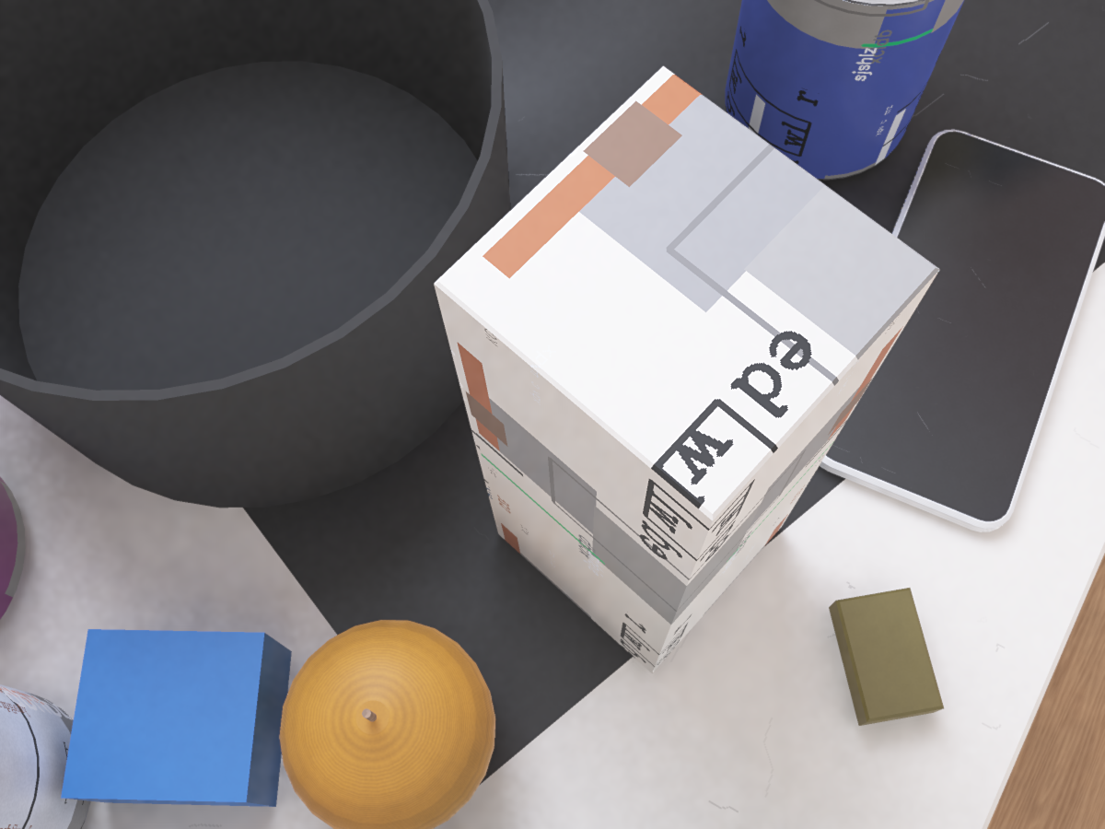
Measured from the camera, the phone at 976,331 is 432 mm away.
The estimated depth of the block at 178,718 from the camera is 362 mm.
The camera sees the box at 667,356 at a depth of 226 mm.
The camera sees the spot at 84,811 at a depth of 382 mm.
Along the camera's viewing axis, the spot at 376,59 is 470 mm out.
